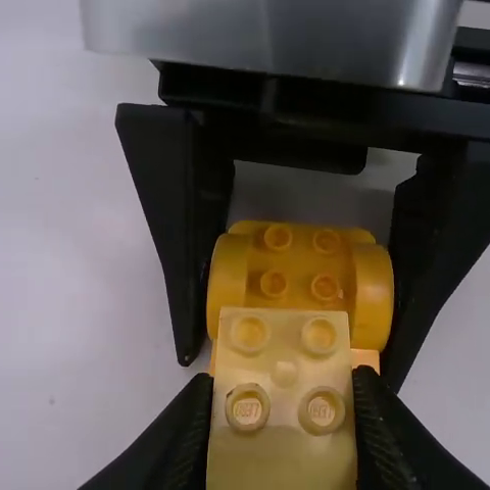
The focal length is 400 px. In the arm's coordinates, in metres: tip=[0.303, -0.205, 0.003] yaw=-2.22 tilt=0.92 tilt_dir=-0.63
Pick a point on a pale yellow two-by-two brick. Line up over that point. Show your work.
Pale yellow two-by-two brick: at (283, 373)
Where the gripper would land: (283, 393)
Error right in the picture ≈ 0.000 m
Error up in the picture ≈ 0.004 m
Picture right, in the arm's axes = (cos(yaw), sin(yaw)) = (cos(-2.22), sin(-2.22)) = (-0.605, -0.797)
Picture up, in the arm's axes = (-sin(yaw), cos(yaw)) = (0.797, -0.605)
Move = error right × picture right + error up × picture up = 0.000 × (-0.605, -0.797) + 0.004 × (0.797, -0.605) = (0.003, -0.002) m
New position = tip + move = (0.303, -0.205) + (0.003, -0.002) = (0.306, -0.207) m
Distance to move = √(0.003² + (-0.002)²) = 0.004 m
Already lined up (within 0.02 m)? 0.004 < 0.02, so yes
